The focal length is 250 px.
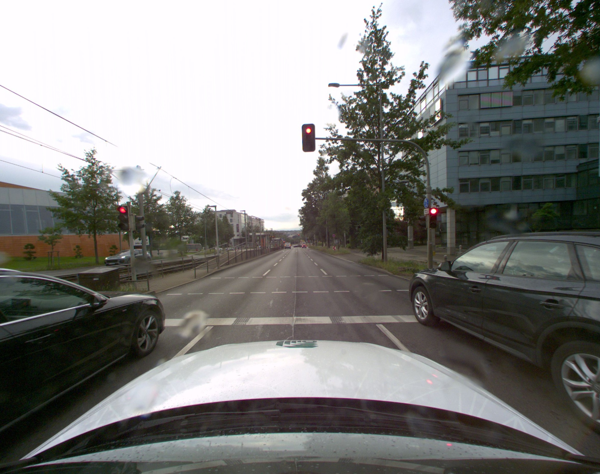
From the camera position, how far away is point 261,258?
30.4 metres

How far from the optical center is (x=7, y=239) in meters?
35.1

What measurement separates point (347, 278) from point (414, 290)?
21.0 feet

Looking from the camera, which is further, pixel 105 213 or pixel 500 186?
pixel 500 186

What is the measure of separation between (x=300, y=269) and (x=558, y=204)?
37.1 metres

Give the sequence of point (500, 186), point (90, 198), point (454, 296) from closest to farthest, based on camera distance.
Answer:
point (454, 296) < point (90, 198) < point (500, 186)

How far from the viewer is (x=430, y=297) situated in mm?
4476

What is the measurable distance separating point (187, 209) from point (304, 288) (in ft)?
173

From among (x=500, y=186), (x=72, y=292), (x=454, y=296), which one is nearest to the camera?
(x=72, y=292)

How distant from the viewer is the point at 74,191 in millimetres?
28283

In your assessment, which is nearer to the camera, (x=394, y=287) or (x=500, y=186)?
(x=394, y=287)

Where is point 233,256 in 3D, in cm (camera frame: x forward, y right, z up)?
(2208, -594, -172)

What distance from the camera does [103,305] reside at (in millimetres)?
2640

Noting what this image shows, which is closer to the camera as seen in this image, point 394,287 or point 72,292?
point 72,292

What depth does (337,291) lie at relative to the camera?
8154 millimetres

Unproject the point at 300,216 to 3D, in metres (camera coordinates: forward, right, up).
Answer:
(50.27, 0.02, 3.92)

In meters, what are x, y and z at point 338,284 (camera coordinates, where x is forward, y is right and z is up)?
(9.73, 1.48, -1.83)

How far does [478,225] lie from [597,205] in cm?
1244

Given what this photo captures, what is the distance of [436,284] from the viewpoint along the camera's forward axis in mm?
4278

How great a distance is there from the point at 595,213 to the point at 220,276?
137ft

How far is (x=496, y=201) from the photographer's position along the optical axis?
104 feet

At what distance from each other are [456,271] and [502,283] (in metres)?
0.97

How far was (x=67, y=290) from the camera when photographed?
2568 millimetres
